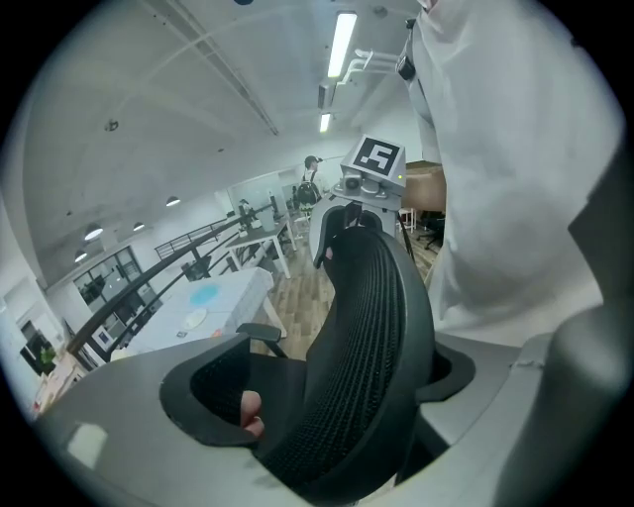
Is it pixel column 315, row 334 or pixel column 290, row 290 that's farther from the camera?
Pixel column 290, row 290.

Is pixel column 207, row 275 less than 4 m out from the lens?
Yes.

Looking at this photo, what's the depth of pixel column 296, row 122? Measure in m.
3.70 m.

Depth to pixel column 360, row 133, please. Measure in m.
4.43 m.

